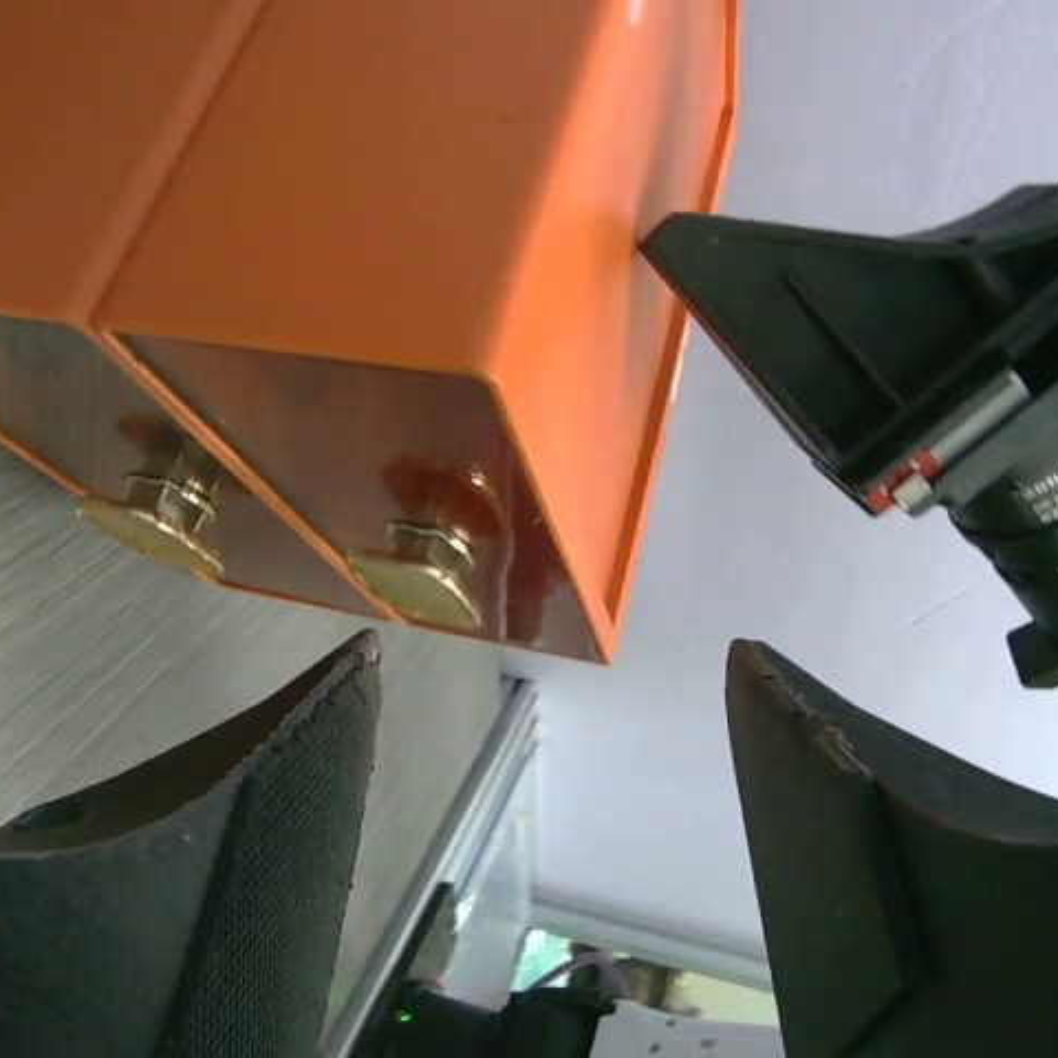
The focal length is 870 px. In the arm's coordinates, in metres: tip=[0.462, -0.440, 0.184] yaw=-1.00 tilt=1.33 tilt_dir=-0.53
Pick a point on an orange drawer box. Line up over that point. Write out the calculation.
Orange drawer box: at (285, 274)
Going straight down, the gripper lands: left of the image
Error right in the image ≈ 0.005 m
Error up in the image ≈ 0.059 m
Image right, in the arm's axes = (cos(yaw), sin(yaw)) = (cos(-1.00), sin(-1.00)) = (0.540, -0.841)
Image up, in the arm's axes = (-sin(yaw), cos(yaw)) = (0.841, 0.540)
Move = error right × image right + error up × image up = 0.005 × (0.540, -0.841) + 0.059 × (0.841, 0.540) = (0.052, 0.028) m
Goal = tip + move = (0.462, -0.440) + (0.052, 0.028) = (0.514, -0.412) m
Distance to move = √(0.052² + 0.028²) = 0.059 m
Lined up before moving (within 0.02 m)? 0.059 ≥ 0.02, so no
